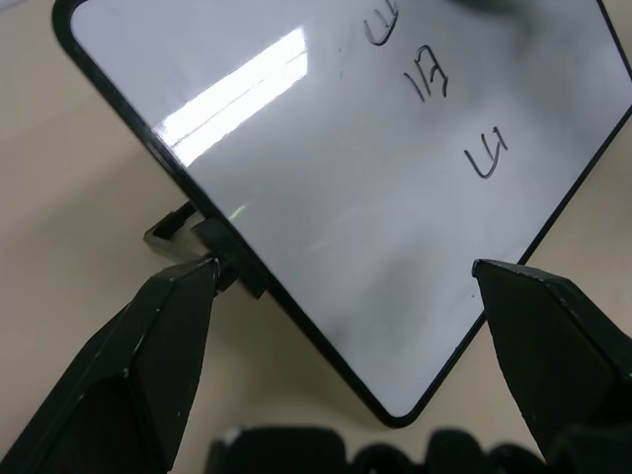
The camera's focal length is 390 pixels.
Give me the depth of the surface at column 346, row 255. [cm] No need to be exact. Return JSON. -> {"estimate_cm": 14}
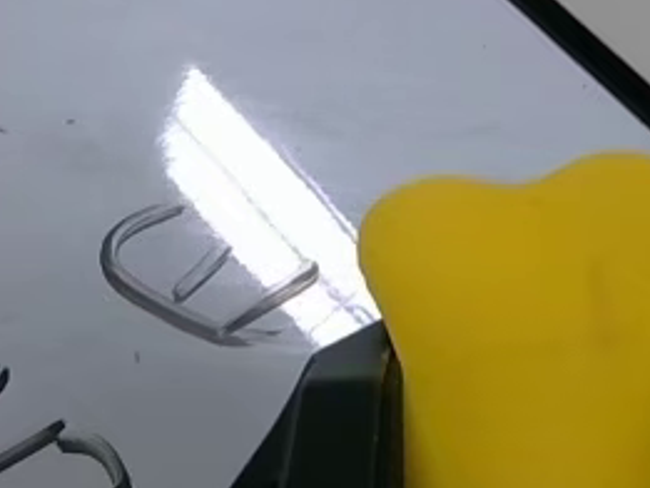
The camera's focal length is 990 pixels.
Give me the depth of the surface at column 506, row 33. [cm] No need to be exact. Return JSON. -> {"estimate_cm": 14}
